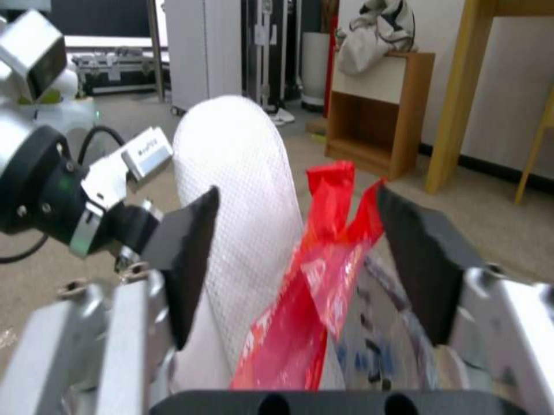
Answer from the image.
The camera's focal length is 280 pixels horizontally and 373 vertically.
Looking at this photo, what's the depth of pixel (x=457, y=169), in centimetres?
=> 155.0 cm
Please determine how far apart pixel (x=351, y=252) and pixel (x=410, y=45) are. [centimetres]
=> 130.6 cm
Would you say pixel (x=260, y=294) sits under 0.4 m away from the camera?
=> Yes
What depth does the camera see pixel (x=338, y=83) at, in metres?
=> 1.435 m
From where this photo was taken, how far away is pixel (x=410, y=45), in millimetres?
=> 1224 mm
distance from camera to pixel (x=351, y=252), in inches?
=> 6.8 in
